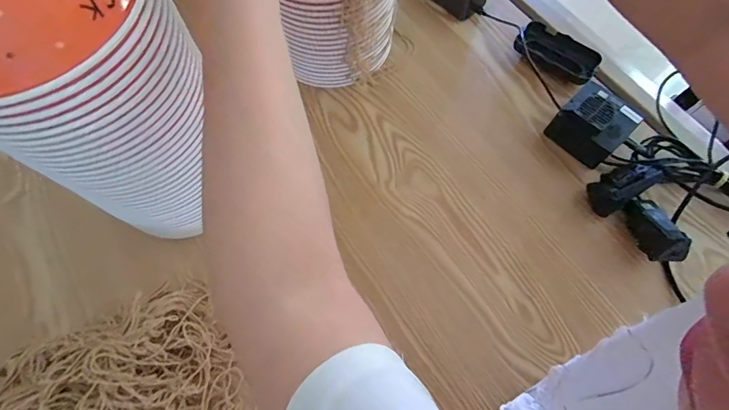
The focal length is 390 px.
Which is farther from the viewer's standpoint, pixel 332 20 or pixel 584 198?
pixel 584 198

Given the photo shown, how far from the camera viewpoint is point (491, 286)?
0.432 metres

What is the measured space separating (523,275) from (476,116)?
21.0cm

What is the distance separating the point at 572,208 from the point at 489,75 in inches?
8.25

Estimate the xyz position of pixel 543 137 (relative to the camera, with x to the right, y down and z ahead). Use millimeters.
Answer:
(231, -88, 496)

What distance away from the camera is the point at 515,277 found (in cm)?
43.4

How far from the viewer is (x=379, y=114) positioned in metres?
0.509

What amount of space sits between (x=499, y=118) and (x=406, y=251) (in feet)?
0.719

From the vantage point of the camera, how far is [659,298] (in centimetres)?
41.7

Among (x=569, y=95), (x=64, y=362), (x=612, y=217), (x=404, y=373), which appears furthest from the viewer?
(x=569, y=95)

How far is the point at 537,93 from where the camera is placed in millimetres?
517

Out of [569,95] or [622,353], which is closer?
[622,353]

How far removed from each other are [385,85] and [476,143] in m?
0.145

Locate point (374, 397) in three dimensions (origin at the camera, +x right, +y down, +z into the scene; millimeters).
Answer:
(4, 81, 165)

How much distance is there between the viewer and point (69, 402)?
34.8 cm

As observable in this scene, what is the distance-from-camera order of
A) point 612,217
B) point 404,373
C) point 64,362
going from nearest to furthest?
point 404,373, point 64,362, point 612,217

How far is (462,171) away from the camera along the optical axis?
47.9cm

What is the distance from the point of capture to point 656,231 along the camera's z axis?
410 millimetres

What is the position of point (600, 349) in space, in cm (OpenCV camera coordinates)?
(18.7, 11.4, 30.8)

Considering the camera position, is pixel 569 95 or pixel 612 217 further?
pixel 569 95

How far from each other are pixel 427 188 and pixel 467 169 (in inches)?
2.23

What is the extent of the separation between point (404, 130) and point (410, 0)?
0.225 m

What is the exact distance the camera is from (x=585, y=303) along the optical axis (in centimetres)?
42.2
